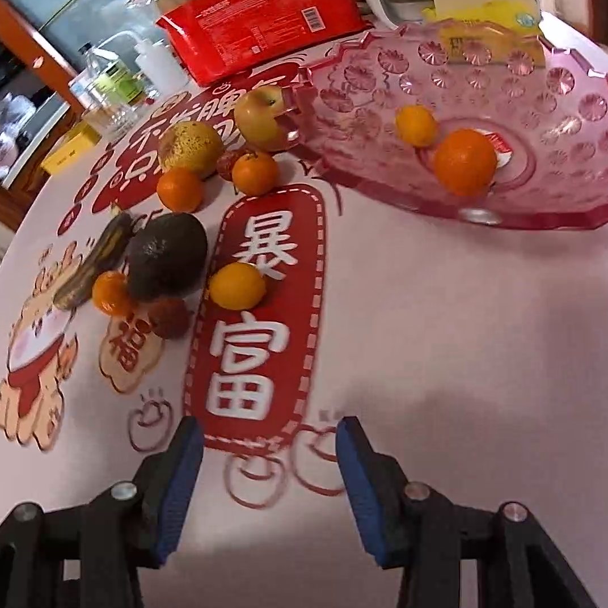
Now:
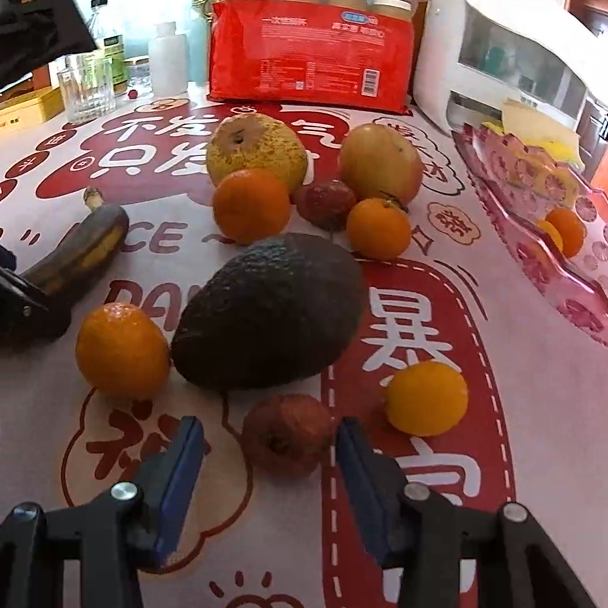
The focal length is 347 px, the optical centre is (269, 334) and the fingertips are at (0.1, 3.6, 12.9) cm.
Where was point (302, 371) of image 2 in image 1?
[179, 285]
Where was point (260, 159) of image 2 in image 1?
[176, 159]
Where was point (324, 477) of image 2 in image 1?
[192, 337]
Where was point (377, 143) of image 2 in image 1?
[245, 111]
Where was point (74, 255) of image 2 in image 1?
[97, 252]
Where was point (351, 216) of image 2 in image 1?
[233, 174]
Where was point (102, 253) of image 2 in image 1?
[112, 246]
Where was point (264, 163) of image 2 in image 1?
[178, 161]
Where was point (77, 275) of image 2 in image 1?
[101, 262]
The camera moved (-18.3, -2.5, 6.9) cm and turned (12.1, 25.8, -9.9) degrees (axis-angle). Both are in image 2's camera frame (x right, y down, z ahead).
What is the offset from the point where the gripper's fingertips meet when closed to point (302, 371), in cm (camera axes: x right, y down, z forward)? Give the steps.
Match in image 1: (179, 285)
Lens distortion: small
With the camera's turn undone = (179, 285) rotated by (-12.1, -25.8, 9.9) degrees = (-15, 322)
Shift in x = -15 − 302 = -317 px
Pixels from centre = -15 − 269 = -284 px
Depth = (focal length × move right − pixels from centre × move ahead) ÷ shift = (347 × (-18.3) − (-284) × 6.9) ÷ (-317) = (-6350.1 − (-1959.6)) ÷ (-317) = -4390.5 ÷ (-317) = 13.9 cm
Right of the camera = (x − centre x) × depth ÷ focal length = (302 − 269) × 13.9 ÷ 347 = 1.3 cm
Down from the camera = (y − centre y) × depth ÷ focal length = (371 − 334) × 13.9 ÷ 347 = 1.5 cm
From the fingertips = (right, down, depth) − fingertips = (1.3, 1.5, 13.9) − (0.1, 3.6, 12.9) = (1.2, -2.1, 1.0) cm
If I closed now, would that point be between the fingertips? no
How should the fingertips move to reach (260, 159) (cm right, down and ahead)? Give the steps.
Match in image 1: (176, 159)
Lens distortion: significant, but it mostly cancels in the depth
With the camera's turn undone = (176, 159) rotated by (-12.1, -25.8, 9.9) degrees = (25, 186)
Shift in x = 25 − 260 = -235 px
Pixels from centre = 25 − 269 = -244 px
Depth = (focal length × move right − pixels from centre × move ahead) ÷ shift = (347 × (-18.3) − (-244) × 6.9) ÷ (-235) = (-6350.1 − (-1683.6)) ÷ (-235) = -4666.5 ÷ (-235) = 19.9 cm
Right of the camera ≈ -0.6 cm
Down from the camera ≈ -11.1 cm
From the fingertips = (right, down, depth) − fingertips = (-0.6, -11.1, 19.9) − (0.1, 3.6, 12.9) = (-0.7, -14.7, 7.0) cm
If I closed now, would that point be between the fingertips? no
